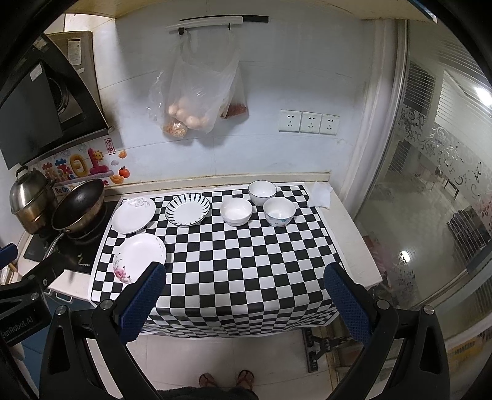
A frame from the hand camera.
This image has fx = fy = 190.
The span of the plain white bowl at (236, 211) from edge to edge is 11 centimetres.
Looking through the camera, the flowered plate at (140, 257) is about 53 centimetres away.
In camera coordinates, the plain white bowl at (236, 211) has a depth of 65 centimetres.
